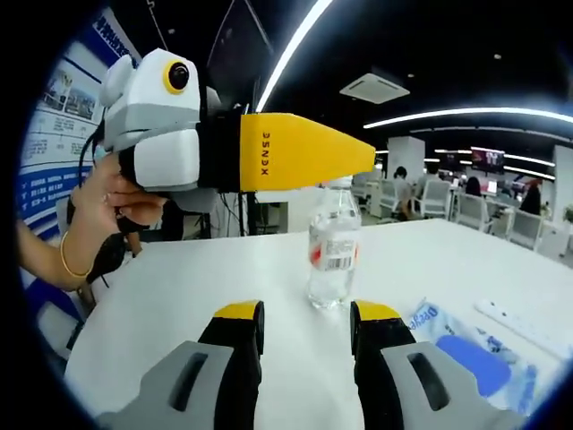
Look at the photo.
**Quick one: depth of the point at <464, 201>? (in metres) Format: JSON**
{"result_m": 1.78}

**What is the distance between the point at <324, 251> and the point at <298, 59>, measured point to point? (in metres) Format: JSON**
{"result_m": 3.14}

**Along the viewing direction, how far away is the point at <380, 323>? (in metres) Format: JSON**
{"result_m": 0.08}

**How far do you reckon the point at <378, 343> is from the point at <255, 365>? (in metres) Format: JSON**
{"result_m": 0.05}

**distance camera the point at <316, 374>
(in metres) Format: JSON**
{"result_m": 0.14}

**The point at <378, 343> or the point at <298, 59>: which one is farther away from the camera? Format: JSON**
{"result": "point at <298, 59>"}

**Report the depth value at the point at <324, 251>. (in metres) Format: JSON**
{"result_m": 0.20}

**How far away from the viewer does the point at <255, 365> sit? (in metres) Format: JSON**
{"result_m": 0.06}

